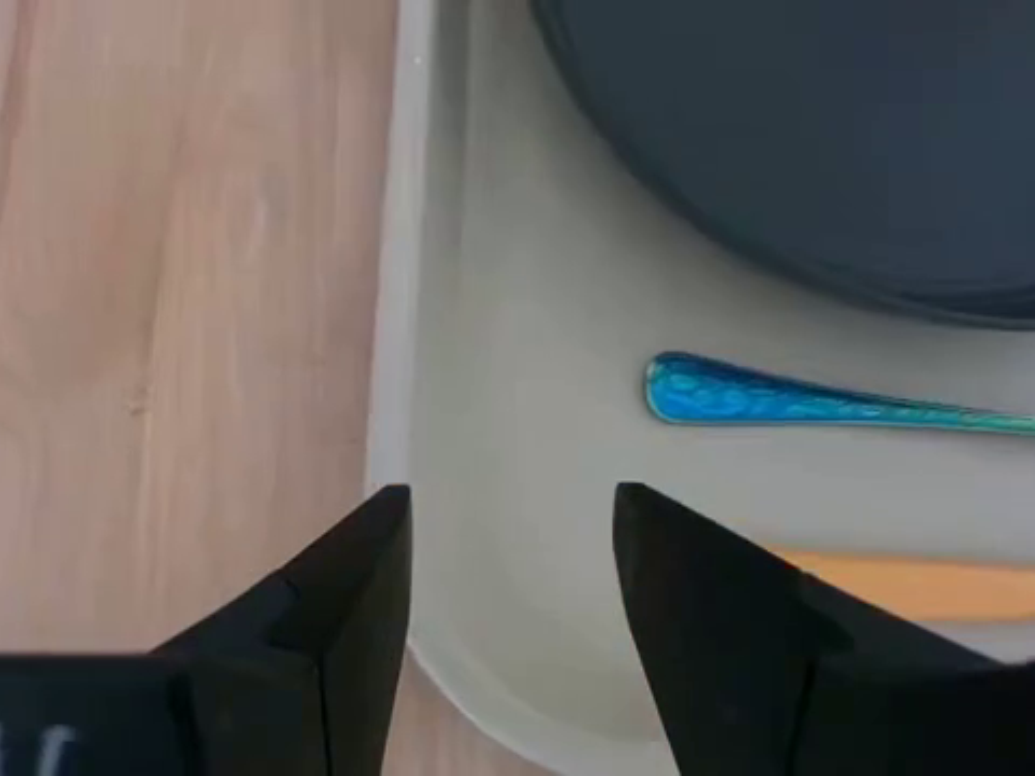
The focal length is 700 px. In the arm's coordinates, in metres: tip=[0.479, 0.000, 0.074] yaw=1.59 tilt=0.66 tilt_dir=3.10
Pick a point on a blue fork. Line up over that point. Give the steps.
Blue fork: at (872, 406)
Where the gripper would land: (473, 545)
Error right in the image ≈ 0.113 m
Error up in the image ≈ 0.038 m
Image right, in the arm's axes = (cos(yaw), sin(yaw)) = (cos(1.59), sin(1.59)) = (-0.019, 1.000)
Image up, in the arm's axes = (-sin(yaw), cos(yaw)) = (-1.000, -0.019)
Move = error right × image right + error up × image up = 0.113 × (-0.019, 1.000) + 0.038 × (-1.000, -0.019) = (-0.040, 0.112) m
Goal = tip + move = (0.479, 0.000) + (-0.040, 0.112) = (0.439, 0.112) m
Length of the move = √((-0.040)² + 0.112²) = 0.119 m
Lined up to begin with (within 0.02 m)? 0.119 ≥ 0.02, so no
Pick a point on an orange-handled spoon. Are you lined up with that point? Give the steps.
Orange-handled spoon: at (934, 587)
Where the gripper would land: (473, 545)
Error right in the image ≈ 0.120 m
Error up in the image ≈ -0.010 m
Image right, in the arm's axes = (cos(yaw), sin(yaw)) = (cos(1.59), sin(1.59)) = (-0.019, 1.000)
Image up, in the arm's axes = (-sin(yaw), cos(yaw)) = (-1.000, -0.019)
Move = error right × image right + error up × image up = 0.120 × (-0.019, 1.000) + (-0.010) × (-1.000, -0.019) = (0.008, 0.120) m
Goal = tip + move = (0.479, 0.000) + (0.008, 0.120) = (0.487, 0.120) m
Length of the move = √(0.008² + 0.120²) = 0.120 m
Lined up (within 0.02 m)? 0.120 ≥ 0.02, so no
